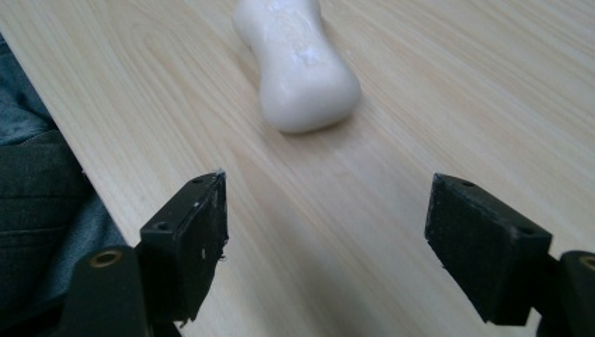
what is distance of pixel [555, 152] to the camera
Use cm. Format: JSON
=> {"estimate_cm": 16.1}
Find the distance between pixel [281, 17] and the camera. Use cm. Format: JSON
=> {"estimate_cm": 15.8}
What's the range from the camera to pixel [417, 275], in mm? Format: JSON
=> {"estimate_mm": 140}
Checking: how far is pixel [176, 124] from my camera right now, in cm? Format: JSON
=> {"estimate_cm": 17.1}
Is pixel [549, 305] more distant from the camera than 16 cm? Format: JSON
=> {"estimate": false}
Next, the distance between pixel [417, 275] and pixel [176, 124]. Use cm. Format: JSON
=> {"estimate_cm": 14.8}
